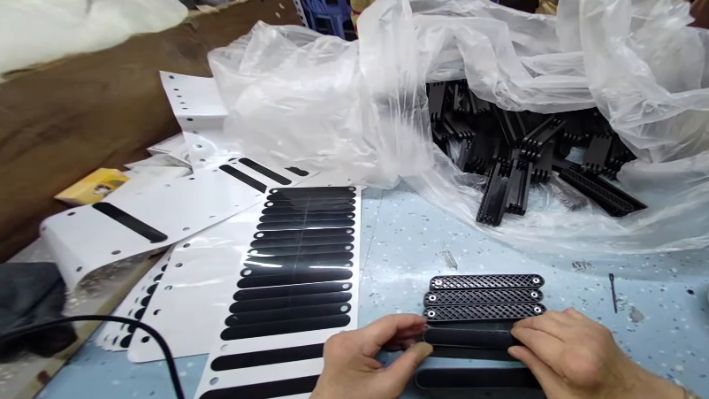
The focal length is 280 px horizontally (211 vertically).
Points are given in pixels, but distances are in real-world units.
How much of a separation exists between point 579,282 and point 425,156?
0.32m

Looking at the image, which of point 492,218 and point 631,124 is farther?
point 492,218

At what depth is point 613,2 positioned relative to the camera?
18.1 centimetres

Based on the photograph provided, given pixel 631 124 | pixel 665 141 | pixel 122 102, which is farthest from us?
pixel 122 102

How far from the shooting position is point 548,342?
0.662 ft

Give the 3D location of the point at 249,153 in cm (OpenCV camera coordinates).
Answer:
(-15.7, -9.9, 50.8)

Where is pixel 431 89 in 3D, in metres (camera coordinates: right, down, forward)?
(0.161, -0.314, 0.568)

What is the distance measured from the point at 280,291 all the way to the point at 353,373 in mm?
177

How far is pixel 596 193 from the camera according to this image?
1.178 ft

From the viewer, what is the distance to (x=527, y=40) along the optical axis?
0.41 meters

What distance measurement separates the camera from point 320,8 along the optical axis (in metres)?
2.09

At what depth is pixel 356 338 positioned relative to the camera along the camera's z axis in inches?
9.91

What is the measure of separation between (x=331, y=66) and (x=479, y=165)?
11.53 inches

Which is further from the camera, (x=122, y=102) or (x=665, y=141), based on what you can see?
(x=122, y=102)

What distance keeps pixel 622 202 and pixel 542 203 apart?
12.0cm

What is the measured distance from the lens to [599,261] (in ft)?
1.02

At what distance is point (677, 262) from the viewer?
0.938ft

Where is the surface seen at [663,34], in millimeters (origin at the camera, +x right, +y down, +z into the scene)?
(318, -234, 206)

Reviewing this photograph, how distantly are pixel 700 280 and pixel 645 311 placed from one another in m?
0.12

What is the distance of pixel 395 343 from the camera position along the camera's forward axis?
0.30 meters

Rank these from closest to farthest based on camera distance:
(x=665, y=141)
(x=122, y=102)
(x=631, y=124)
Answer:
1. (x=631, y=124)
2. (x=665, y=141)
3. (x=122, y=102)

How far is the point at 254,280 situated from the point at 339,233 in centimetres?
12.3
